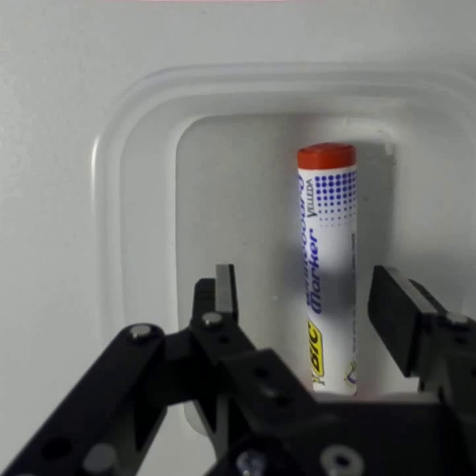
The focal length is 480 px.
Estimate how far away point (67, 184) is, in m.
0.189
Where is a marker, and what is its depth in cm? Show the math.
Position in the image: (331, 219)
Edge pixels: (303, 269), (355, 268)
Size in the image = √((355 − 303)² + (269 − 268)²) = 52 px
True size ≈ 1.9 cm
Distance from the camera = focal length × true size / size in the image = 480 × 1.9 / 52 = 17.5 cm
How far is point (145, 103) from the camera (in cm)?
17.9
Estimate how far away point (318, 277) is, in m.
0.177
